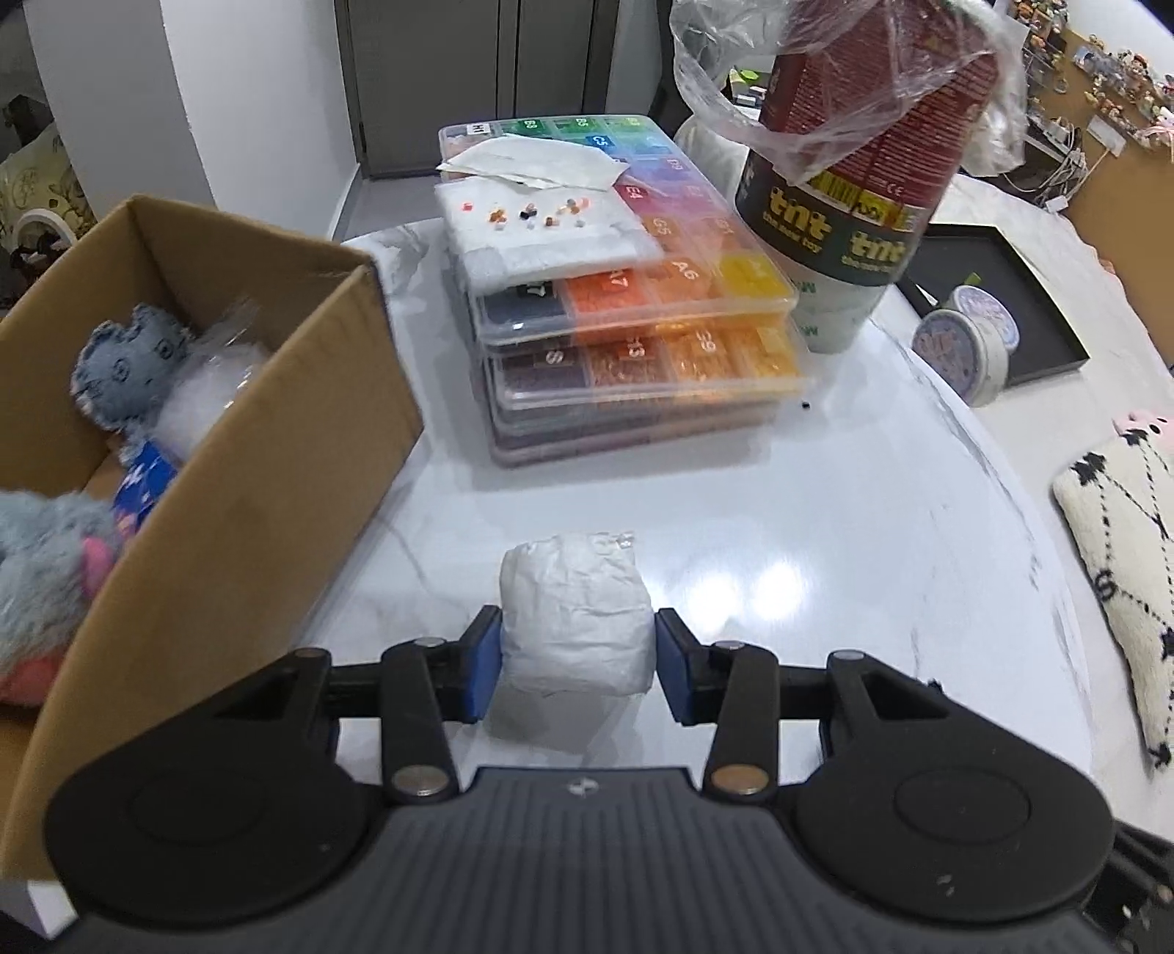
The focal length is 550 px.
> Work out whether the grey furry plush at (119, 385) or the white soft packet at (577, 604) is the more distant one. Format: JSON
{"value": "grey furry plush"}
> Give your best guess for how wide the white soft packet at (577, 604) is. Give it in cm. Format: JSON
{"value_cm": 3.8}
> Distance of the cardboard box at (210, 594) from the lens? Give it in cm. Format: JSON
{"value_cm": 11.2}
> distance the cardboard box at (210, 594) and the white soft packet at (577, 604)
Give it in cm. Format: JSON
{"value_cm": 9.5}
